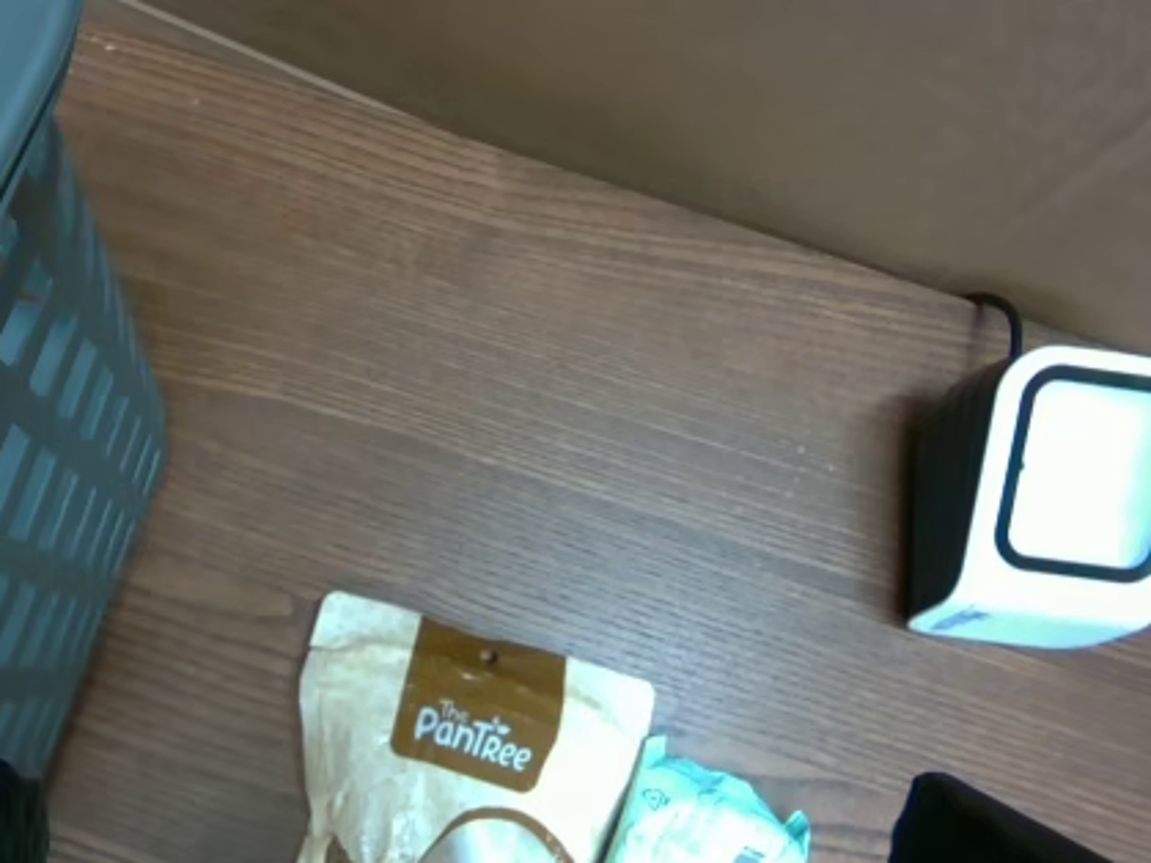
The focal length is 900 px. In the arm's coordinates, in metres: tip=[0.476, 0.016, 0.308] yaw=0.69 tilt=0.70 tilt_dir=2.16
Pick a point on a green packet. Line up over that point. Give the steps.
Green packet: pixel (707, 861)
Going straight down, the gripper lands at: (398, 742)
Gap right in the picture ≈ 0.130 m
Gap up in the picture ≈ -0.048 m
Picture right, in the arm's axes = (cos(yaw), sin(yaw)) = (cos(0.69), sin(0.69)) = (0.771, 0.637)
Picture up, in the arm's axes = (-sin(yaw), cos(yaw)) = (-0.637, 0.771)
Move = gap right * picture right + gap up * picture up = 0.130 * (0.771, 0.637) + (-0.048) * (-0.637, 0.771) = (0.131, 0.046) m
New position = tip + move = (0.476, 0.016) + (0.131, 0.046) = (0.607, 0.062) m
Distance to move = sqrt(0.131^2 + 0.046^2) = 0.139 m
Lined up before moving (within 0.02 m)? 0.139 >= 0.02, so no
